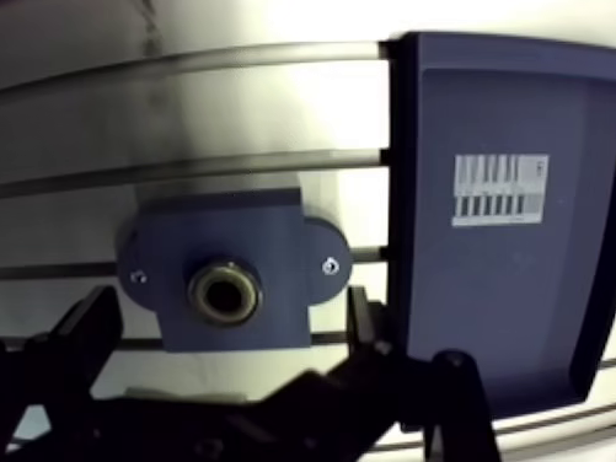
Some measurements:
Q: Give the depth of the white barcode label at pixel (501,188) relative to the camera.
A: around 21.6 centimeters
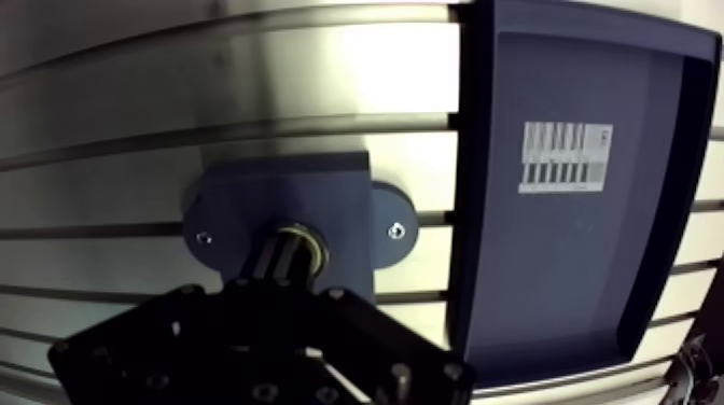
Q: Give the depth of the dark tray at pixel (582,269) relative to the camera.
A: around 21.4 centimeters
